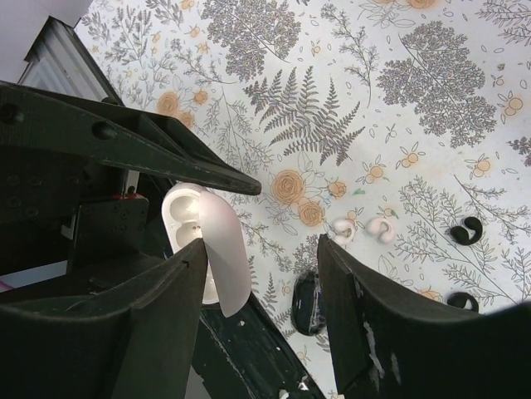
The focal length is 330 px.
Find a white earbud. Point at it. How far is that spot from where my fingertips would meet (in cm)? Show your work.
Where the fingertips would meet: at (262, 245), depth ≈ 14.9 cm
White earbud: at (373, 228), depth ≈ 32.8 cm
Ahead = object depth − fingertip depth = 32.8 − 14.9 = 17.9 cm
Right of the fingertips ≈ 11.0 cm
Down from the fingertips ≈ 0.6 cm
Total distance = √(ahead² + right² + down²) = √(17.9² + 11.0² + 0.6²) = 21.0 cm
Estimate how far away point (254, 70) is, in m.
0.40
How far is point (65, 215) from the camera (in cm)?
16.7
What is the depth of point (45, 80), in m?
0.58
